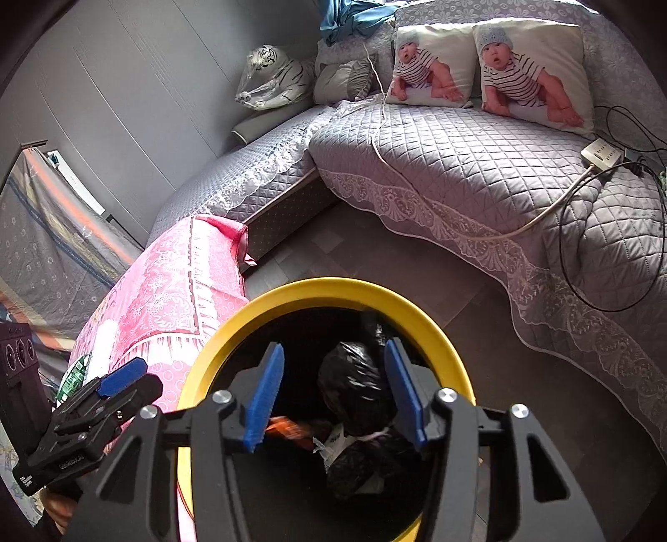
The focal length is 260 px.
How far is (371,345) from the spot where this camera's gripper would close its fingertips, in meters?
0.08

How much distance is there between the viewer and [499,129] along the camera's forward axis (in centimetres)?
46.2

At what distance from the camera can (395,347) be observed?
0.11 metres

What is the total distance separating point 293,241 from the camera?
4.108 ft

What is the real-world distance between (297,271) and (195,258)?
659 mm

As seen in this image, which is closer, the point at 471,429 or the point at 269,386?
the point at 471,429

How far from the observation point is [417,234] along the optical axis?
698 mm

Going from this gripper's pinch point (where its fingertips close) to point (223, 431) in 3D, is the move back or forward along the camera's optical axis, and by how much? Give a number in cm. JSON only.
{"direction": "back", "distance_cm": 6.6}

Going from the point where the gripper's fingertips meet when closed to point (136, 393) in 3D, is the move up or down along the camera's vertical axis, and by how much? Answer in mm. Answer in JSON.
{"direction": "down", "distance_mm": 34}

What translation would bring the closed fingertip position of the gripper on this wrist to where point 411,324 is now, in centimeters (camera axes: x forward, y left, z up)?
(4.8, -5.5, 0.8)

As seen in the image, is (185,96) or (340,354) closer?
(340,354)

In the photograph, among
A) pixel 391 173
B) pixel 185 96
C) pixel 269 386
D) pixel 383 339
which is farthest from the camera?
pixel 185 96

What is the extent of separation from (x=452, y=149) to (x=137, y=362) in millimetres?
640

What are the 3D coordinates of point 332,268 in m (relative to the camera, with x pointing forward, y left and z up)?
(1.038, 0.006, 0.062)

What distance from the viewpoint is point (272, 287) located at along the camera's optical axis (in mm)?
1126

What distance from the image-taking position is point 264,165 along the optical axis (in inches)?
38.05

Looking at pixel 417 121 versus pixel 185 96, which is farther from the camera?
pixel 185 96

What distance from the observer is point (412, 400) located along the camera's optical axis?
7.8 cm

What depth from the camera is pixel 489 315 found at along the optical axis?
2.053 feet

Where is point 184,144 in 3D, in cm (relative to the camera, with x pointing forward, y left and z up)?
(144.5, 108.9, 102.3)

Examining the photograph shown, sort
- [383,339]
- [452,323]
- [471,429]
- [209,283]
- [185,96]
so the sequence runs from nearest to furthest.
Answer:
1. [471,429]
2. [383,339]
3. [209,283]
4. [452,323]
5. [185,96]

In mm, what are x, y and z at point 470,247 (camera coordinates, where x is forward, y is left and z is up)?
(499, -299, 79)

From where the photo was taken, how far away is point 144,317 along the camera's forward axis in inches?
12.56

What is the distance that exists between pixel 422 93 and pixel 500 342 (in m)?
0.86

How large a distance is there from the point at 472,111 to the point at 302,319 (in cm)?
80.5

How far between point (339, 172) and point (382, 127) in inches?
9.05

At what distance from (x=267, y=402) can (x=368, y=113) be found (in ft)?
3.43
